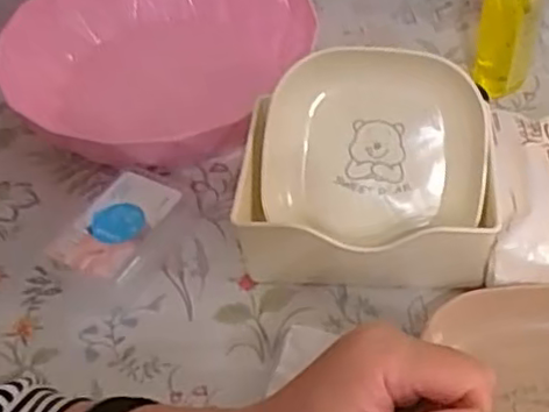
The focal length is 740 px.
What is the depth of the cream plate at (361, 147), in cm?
49.0
